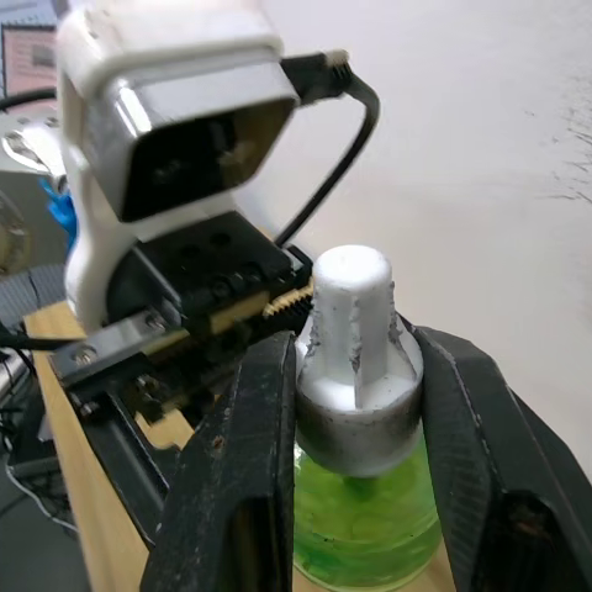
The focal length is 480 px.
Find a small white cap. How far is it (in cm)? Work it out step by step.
Position in the image: (358, 357)
Edges: (297, 361), (422, 361)
Size in the image = 422 - 297 = 125 px
Real size ~ 2.3 cm
Distance = focal length * real size / size in the image = 480 * 2.3 / 125 = 8.8 cm
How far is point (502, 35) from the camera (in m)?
0.252
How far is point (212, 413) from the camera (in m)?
0.072
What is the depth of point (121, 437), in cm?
11.5
